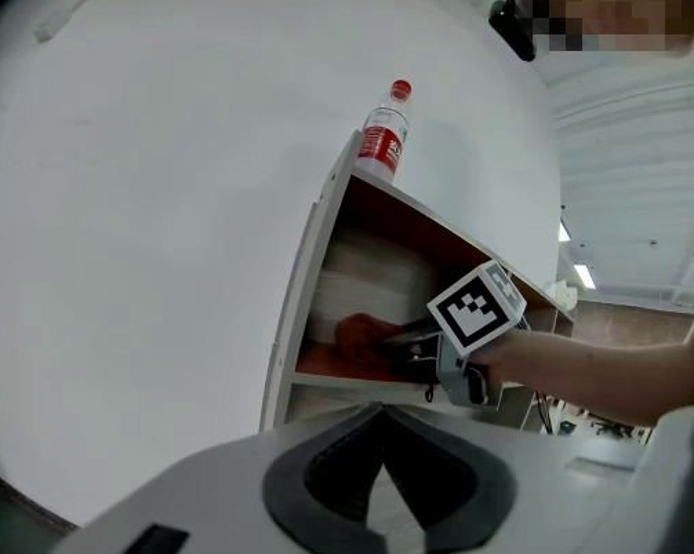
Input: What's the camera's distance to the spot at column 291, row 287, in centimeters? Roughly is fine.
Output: 29
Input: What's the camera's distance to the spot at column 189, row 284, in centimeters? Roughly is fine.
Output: 27
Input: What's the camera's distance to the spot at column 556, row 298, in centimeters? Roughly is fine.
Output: 44
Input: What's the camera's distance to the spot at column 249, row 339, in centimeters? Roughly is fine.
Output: 29
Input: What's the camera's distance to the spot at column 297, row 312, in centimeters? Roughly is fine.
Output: 19
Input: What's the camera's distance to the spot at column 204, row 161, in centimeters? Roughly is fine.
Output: 27
